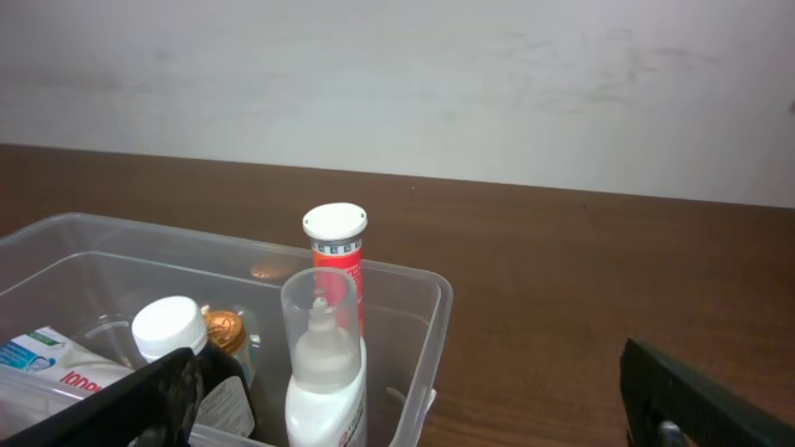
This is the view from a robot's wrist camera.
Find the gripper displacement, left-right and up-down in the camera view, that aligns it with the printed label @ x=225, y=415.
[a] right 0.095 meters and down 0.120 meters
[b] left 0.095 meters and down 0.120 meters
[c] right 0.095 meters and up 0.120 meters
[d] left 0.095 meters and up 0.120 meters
[b]
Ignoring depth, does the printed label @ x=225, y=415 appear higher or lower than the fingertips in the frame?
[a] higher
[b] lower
[b]
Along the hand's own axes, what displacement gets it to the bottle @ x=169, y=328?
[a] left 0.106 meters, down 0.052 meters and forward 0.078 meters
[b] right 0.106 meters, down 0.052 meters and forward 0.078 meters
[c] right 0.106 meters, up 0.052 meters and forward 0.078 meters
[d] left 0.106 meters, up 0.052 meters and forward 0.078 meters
[a]
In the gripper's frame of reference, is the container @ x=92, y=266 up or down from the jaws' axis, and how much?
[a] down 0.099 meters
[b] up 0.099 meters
[a]
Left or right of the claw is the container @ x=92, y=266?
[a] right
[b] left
[b]
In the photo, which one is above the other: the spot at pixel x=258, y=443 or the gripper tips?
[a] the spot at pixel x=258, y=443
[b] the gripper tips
[b]
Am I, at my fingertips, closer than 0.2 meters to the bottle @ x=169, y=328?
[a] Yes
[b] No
[a]
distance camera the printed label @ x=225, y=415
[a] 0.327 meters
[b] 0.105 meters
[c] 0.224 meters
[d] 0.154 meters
[c]
